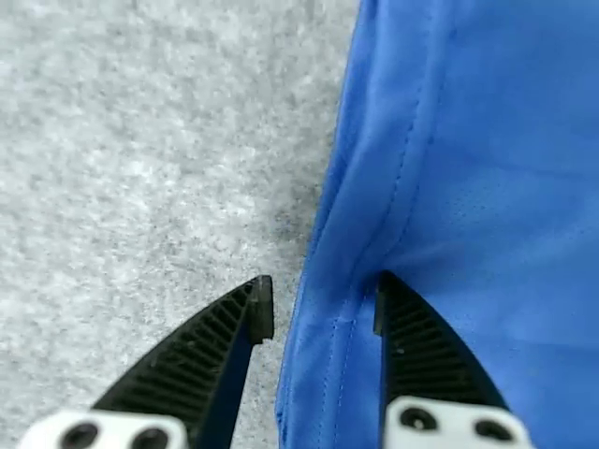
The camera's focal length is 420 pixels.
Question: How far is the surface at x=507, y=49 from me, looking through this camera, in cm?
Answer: 10.3

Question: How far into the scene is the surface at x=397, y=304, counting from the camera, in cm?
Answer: 10.9

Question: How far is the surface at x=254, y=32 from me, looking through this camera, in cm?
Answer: 10.3

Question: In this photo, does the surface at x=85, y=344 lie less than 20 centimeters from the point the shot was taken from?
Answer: yes

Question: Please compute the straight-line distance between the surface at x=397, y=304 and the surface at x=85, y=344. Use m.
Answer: 0.103

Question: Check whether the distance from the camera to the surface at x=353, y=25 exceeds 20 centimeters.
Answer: no

